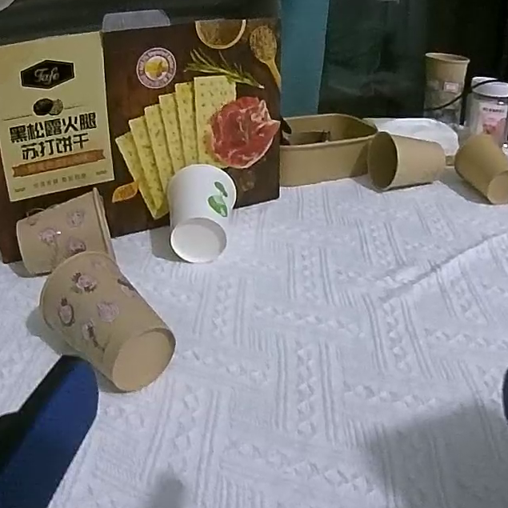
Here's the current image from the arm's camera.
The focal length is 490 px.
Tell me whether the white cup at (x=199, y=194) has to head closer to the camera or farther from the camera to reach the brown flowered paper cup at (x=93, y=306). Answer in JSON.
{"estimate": "closer"}

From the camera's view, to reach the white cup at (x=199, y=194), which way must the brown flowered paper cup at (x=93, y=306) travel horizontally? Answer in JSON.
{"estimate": "right"}

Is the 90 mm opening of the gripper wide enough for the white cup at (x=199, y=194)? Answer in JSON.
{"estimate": true}

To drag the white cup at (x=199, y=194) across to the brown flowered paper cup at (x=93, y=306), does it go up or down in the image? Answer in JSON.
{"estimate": "down"}

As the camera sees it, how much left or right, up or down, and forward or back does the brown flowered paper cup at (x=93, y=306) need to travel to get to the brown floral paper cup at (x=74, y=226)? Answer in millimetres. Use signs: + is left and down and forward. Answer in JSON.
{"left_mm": 67, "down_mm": -52, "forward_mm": 111}

